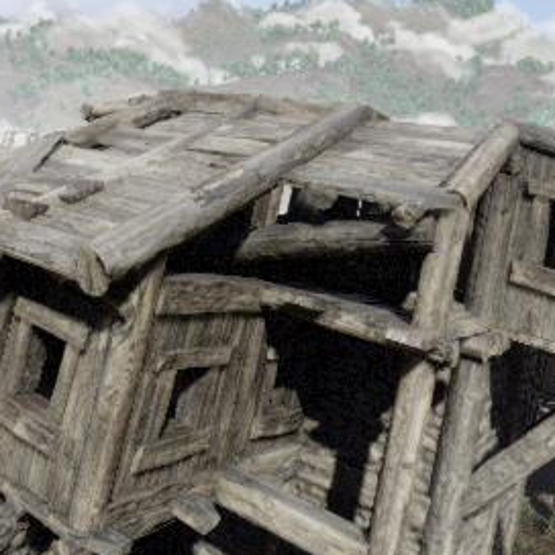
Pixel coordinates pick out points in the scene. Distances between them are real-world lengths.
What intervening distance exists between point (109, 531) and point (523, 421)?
30.1 feet

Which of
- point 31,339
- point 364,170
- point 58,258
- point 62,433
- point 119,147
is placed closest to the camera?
point 58,258

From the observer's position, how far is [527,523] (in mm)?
17711

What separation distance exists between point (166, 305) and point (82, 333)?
1040 millimetres

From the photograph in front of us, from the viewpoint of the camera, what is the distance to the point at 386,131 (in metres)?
10.2

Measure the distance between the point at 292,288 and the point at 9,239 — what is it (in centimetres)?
396

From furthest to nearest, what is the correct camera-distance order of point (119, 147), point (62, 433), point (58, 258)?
point (119, 147) > point (62, 433) > point (58, 258)

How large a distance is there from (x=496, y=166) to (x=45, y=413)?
6587mm

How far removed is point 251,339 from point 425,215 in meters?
2.98

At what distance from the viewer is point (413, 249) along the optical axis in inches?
319

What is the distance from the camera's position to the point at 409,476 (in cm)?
820

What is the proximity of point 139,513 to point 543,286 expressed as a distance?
6.25m

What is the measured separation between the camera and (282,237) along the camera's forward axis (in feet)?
29.3

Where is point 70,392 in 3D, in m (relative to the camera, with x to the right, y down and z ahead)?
(-2.43, 1.32, 7.65)

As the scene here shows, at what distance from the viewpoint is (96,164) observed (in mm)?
9925

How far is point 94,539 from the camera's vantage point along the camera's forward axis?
7326 mm

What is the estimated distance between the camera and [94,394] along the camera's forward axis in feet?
24.4

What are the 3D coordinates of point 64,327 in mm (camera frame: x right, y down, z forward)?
(-2530, 568, 7659)

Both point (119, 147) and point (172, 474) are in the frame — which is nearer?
point (172, 474)

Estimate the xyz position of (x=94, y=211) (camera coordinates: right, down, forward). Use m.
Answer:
(-2.36, -0.87, 8.24)

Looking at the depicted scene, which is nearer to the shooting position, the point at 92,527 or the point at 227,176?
the point at 92,527

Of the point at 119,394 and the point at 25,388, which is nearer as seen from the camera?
the point at 119,394

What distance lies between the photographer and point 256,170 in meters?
8.35
